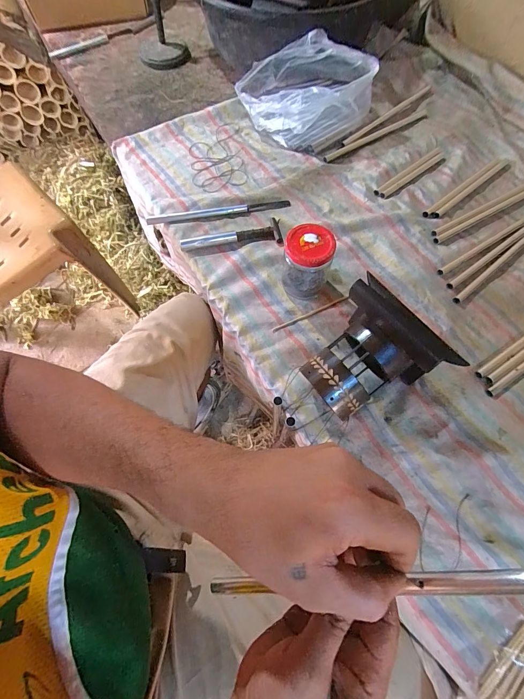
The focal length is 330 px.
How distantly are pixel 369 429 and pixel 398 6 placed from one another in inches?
33.39

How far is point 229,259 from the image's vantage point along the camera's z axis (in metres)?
0.526

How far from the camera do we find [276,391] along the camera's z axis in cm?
44.1

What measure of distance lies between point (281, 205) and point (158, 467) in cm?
49.9

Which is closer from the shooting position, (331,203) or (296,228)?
(296,228)

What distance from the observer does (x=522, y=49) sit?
0.616 metres

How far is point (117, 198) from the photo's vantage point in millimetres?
1092

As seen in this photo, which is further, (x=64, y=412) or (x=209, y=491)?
(x=64, y=412)

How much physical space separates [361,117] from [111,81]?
54.1 cm

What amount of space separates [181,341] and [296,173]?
0.373m

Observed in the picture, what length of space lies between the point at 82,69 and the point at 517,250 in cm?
95.3

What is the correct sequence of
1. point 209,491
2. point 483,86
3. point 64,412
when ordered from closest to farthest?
1. point 209,491
2. point 64,412
3. point 483,86

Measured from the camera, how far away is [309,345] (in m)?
0.469

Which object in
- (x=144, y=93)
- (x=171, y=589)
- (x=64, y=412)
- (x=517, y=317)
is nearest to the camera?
(x=64, y=412)

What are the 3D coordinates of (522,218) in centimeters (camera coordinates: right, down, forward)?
(42.9, -21.6, 54.2)

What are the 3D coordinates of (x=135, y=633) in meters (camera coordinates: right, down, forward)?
(-0.115, 0.258, 0.299)

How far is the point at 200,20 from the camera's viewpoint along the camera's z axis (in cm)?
84.9

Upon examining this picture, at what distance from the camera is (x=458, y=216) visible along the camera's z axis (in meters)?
0.548

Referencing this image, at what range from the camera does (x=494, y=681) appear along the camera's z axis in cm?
31.5

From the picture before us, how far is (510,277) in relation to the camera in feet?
1.632

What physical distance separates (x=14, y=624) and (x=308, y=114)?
74.8cm

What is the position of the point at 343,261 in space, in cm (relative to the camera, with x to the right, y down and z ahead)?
(13.0, -14.1, 52.6)

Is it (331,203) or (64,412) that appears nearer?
(64,412)
